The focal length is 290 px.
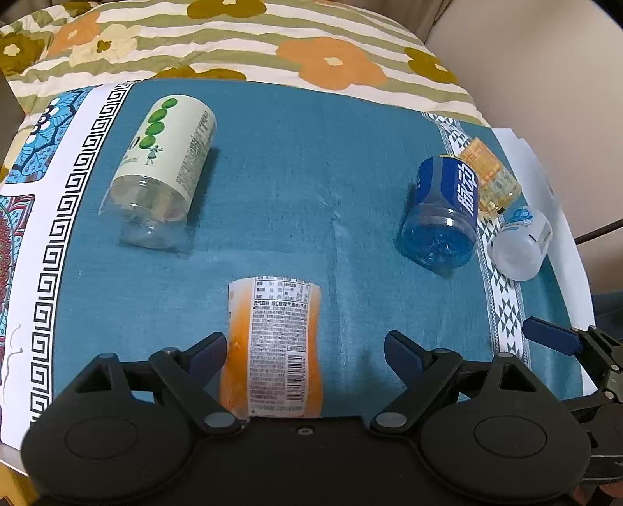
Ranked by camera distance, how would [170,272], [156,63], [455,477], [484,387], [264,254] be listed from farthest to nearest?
[156,63]
[264,254]
[170,272]
[484,387]
[455,477]

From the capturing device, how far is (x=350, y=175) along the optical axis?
10.39 inches

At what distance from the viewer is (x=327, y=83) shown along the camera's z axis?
583 millimetres

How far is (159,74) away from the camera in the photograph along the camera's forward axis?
19.81 inches

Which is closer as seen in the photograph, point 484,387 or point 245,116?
point 484,387

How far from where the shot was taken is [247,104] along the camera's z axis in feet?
0.882

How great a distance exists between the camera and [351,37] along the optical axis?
0.681 meters

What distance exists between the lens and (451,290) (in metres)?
0.250

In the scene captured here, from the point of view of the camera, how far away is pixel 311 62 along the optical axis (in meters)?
0.598

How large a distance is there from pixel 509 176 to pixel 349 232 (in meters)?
0.197

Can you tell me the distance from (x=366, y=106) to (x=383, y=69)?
517mm

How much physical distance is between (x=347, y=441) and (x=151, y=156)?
0.185 m

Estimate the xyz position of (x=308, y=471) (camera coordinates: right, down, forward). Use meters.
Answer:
(0.001, 0.039, 0.046)

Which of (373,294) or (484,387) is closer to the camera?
(484,387)

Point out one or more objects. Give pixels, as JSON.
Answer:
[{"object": "orange cup", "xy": [273, 346]}]

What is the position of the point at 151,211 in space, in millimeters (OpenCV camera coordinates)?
(-105, -40, 175)

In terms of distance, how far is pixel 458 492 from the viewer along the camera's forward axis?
0.119 ft

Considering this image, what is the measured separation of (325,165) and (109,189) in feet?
0.618
